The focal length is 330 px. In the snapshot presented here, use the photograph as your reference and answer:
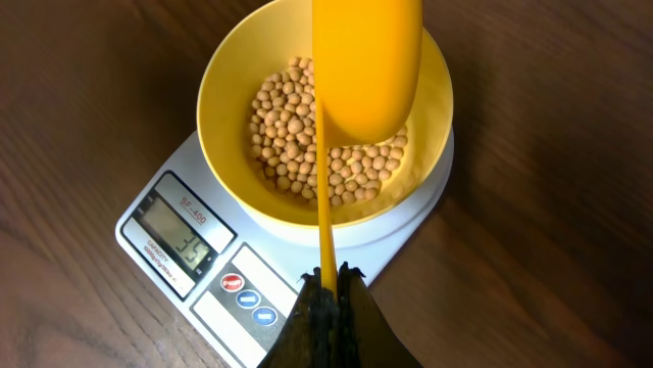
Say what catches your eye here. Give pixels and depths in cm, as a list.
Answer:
- yellow scoop (364, 71): 10.6 cm

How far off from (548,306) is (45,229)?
0.349 metres

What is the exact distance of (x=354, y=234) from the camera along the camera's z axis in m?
0.186

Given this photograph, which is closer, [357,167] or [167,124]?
[357,167]

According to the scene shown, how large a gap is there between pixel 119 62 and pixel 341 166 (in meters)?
0.215

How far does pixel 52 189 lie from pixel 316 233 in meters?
0.213

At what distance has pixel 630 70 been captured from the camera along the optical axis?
22.6 centimetres

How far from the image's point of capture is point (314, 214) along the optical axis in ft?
0.560

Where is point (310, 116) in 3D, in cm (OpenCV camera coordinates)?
(-0.7, -3.7, 18.7)

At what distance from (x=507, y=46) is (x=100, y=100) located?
31.5cm

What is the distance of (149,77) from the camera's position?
0.863ft

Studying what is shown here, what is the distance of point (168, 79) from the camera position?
0.856ft

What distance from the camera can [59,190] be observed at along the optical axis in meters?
0.250

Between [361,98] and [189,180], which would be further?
[189,180]

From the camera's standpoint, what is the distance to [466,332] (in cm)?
20.1

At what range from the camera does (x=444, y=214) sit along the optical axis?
21.7 centimetres

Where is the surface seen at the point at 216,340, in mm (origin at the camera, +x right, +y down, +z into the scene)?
(-65, 96, 200)

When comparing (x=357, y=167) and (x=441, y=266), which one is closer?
(x=357, y=167)
